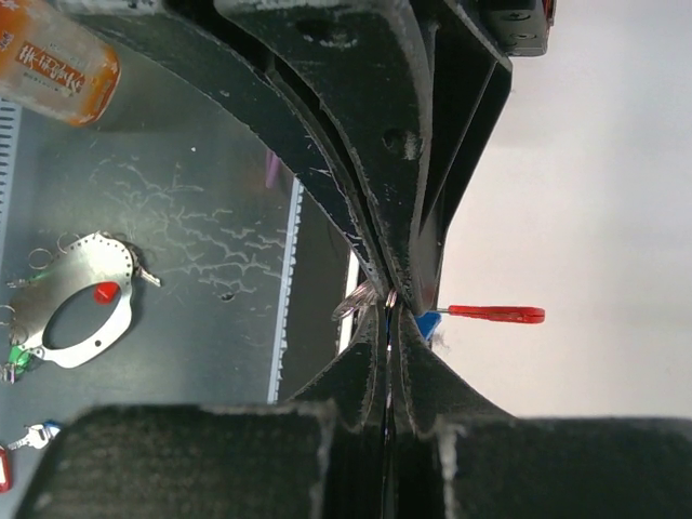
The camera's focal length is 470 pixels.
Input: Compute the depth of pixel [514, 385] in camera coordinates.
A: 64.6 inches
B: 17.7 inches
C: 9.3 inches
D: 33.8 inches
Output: B
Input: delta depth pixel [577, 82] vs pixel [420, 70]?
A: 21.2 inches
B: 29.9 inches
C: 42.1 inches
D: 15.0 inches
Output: D
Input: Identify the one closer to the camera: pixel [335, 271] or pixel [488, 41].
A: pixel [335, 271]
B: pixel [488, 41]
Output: B
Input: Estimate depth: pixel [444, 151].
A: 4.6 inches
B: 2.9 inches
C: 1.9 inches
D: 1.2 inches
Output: A
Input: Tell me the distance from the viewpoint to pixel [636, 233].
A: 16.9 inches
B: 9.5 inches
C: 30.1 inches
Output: A
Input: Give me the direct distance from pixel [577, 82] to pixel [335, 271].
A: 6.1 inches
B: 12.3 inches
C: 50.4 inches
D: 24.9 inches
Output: B
